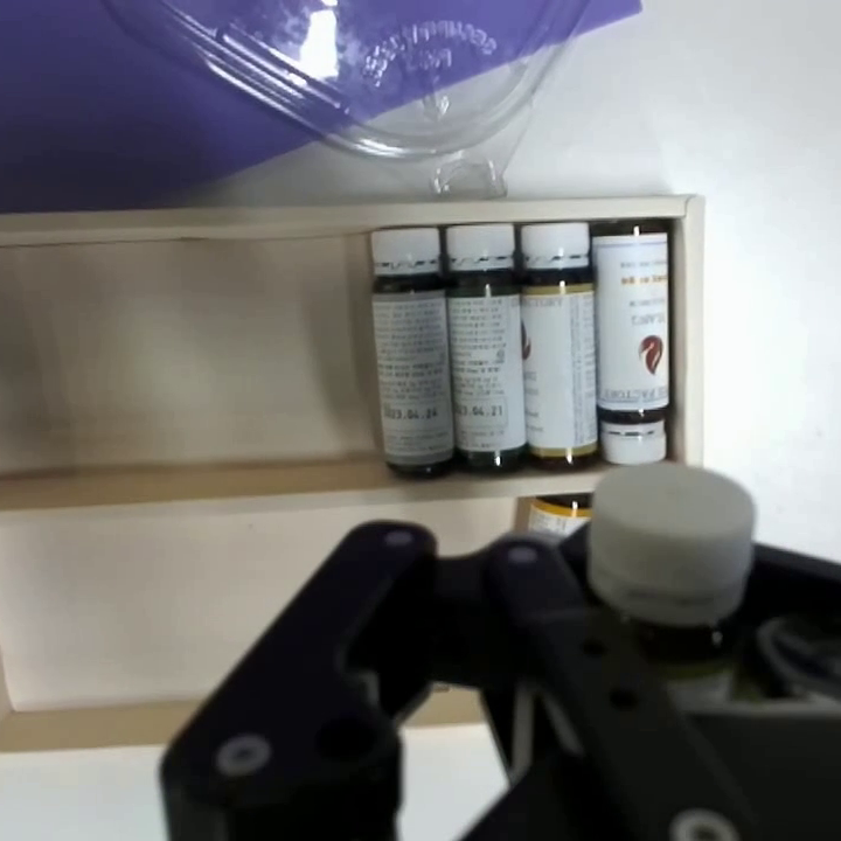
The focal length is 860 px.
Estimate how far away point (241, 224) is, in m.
0.269
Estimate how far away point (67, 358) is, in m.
0.290
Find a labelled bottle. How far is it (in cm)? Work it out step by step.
Location: (409, 301)
Edges: (404, 229), (419, 476)
Apparent size = sqrt((419 - 404)^2 + (476 - 229)^2) = 247 px
True size ≈ 8.0 cm
Depth = focal length * true size / apparent size = 860 * 8.0 / 247 = 27.9 cm
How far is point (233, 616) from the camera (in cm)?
31.2
